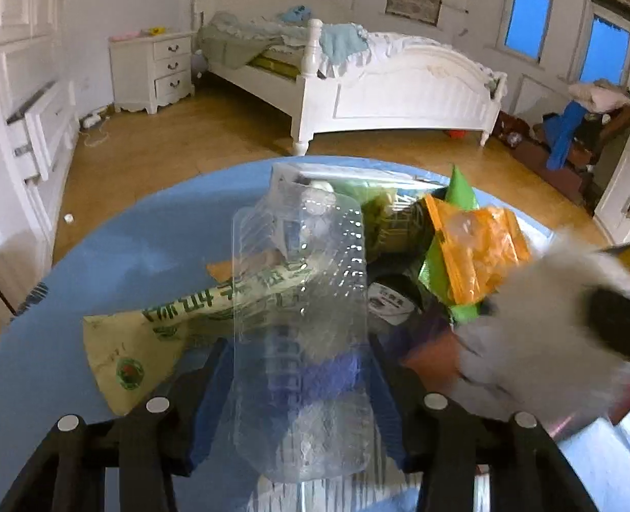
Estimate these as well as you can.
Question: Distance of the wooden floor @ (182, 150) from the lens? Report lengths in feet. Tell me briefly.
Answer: 4.9 ft.

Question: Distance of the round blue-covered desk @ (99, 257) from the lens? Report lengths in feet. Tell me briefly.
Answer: 0.6 ft.

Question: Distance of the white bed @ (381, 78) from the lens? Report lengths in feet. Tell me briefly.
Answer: 4.6 ft.

